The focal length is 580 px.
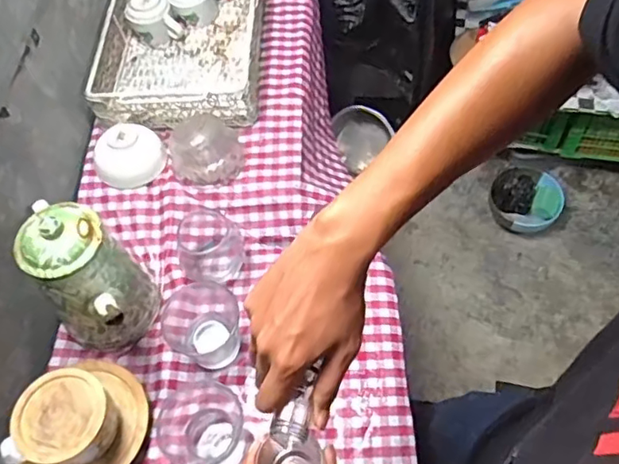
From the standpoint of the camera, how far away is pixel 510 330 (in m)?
1.559

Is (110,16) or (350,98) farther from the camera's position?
(350,98)

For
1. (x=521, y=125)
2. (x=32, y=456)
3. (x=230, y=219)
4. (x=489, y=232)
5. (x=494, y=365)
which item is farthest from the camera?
(x=489, y=232)

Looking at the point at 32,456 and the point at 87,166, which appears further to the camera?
the point at 87,166

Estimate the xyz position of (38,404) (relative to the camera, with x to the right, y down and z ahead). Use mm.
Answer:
(-301, 191, 661)

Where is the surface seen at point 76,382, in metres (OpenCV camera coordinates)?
(-0.264, 0.171, 0.673)

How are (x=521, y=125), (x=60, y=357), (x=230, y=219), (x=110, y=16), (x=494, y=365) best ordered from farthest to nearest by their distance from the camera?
1. (x=494, y=365)
2. (x=110, y=16)
3. (x=230, y=219)
4. (x=60, y=357)
5. (x=521, y=125)

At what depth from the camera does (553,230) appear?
5.563 ft

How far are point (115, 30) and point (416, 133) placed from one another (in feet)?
2.761

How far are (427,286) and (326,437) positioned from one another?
96.0cm

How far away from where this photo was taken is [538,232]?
1.676m

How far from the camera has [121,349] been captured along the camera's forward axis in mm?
808

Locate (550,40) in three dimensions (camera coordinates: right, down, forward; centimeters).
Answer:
(15.1, -12.0, 35.2)

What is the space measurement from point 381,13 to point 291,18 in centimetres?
30.4

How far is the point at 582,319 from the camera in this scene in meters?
1.561

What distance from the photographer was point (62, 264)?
0.651 metres

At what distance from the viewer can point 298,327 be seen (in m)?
0.399

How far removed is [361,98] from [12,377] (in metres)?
1.108

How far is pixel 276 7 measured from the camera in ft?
3.641

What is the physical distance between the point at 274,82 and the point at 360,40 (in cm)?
47.5

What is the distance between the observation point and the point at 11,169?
0.759 m

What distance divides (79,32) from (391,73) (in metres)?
0.775

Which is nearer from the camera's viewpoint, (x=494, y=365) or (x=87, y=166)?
(x=87, y=166)
